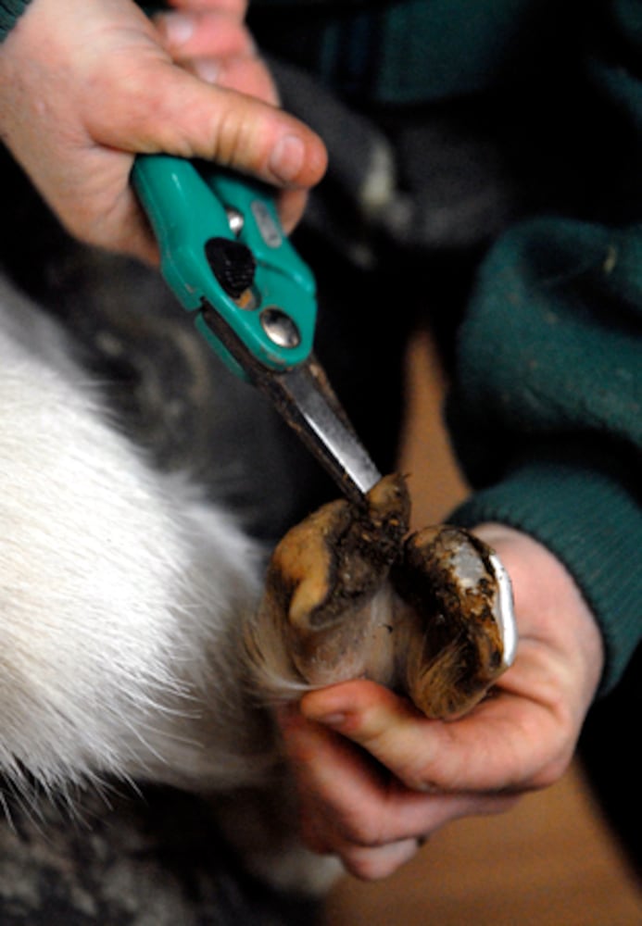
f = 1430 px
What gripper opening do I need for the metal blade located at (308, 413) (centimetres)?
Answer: 1.4 cm
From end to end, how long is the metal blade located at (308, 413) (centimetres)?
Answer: 6.5 cm
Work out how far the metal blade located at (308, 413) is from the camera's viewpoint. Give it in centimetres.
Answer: 37.8 cm
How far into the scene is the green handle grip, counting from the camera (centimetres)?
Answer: 38.5 cm
